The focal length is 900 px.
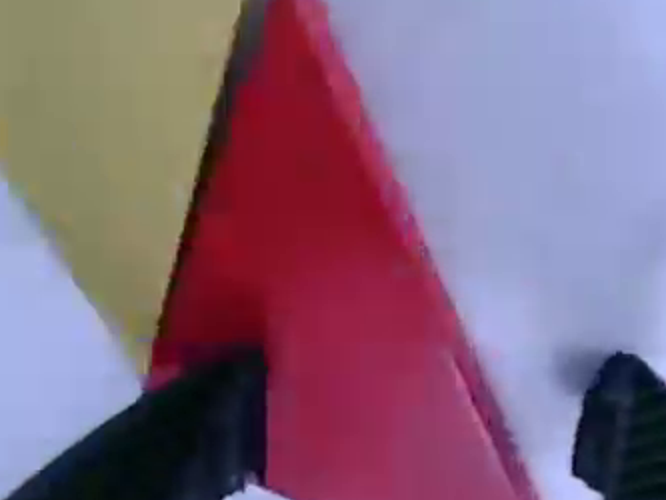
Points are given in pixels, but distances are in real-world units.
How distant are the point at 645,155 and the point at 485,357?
0.128 ft

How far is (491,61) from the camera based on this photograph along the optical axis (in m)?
0.12

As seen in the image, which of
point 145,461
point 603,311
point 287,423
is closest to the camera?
point 145,461

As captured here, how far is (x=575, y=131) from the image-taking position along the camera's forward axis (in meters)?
0.12

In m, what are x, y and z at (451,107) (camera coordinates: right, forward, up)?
(0.016, 0.121, 0.019)

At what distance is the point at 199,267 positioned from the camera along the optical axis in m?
0.14

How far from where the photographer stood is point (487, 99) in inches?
4.71

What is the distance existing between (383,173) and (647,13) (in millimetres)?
39

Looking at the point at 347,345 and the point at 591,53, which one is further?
the point at 347,345

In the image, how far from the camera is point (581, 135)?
0.12 m

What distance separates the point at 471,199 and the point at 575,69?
0.02m

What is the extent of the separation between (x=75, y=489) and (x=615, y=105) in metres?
0.08

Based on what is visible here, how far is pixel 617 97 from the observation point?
11.5 centimetres

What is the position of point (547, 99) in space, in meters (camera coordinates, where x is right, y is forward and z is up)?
(0.028, 0.118, 0.019)

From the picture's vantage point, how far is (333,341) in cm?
13.9

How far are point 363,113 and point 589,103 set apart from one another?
1.16 inches

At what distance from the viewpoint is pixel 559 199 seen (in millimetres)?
123

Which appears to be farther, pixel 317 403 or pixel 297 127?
pixel 317 403

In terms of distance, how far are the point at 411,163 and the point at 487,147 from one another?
0.035 feet

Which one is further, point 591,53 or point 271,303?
point 271,303

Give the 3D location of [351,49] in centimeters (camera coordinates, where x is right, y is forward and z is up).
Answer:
(0.2, 12.1, 2.7)

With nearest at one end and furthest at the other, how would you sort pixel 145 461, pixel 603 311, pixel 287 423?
pixel 145 461, pixel 603 311, pixel 287 423

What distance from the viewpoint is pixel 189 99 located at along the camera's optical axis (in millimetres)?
123
